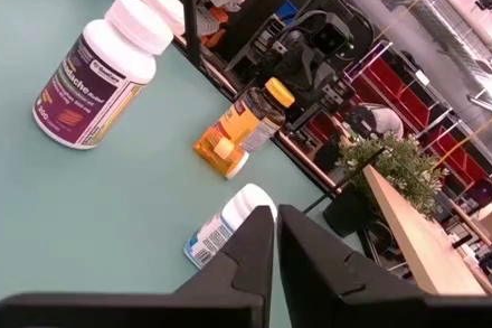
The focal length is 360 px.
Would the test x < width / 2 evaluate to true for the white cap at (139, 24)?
yes

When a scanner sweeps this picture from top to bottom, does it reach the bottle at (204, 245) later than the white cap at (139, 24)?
yes

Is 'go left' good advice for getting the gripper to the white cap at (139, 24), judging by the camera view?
yes

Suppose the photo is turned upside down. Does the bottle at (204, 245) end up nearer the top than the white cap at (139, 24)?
yes

